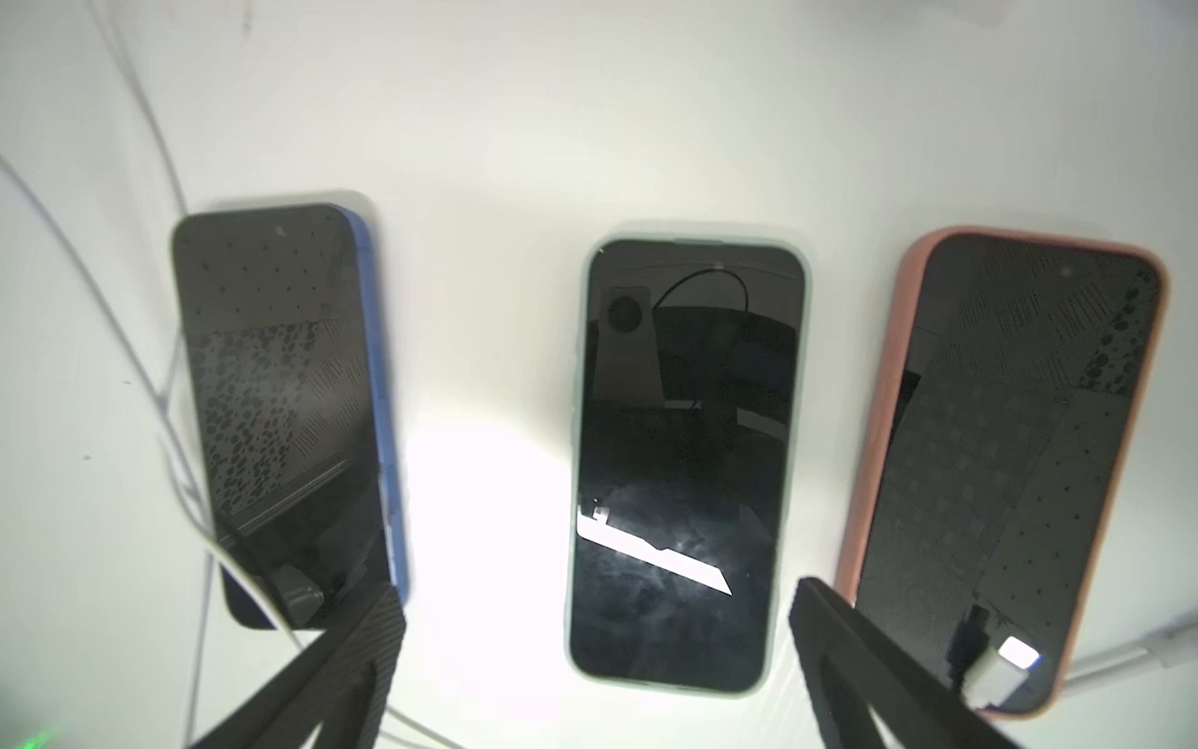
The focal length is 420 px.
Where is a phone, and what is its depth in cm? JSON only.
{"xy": [692, 308], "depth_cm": 14.0}
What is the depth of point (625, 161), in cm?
14.6
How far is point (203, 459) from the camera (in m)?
0.16
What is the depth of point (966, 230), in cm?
13.3
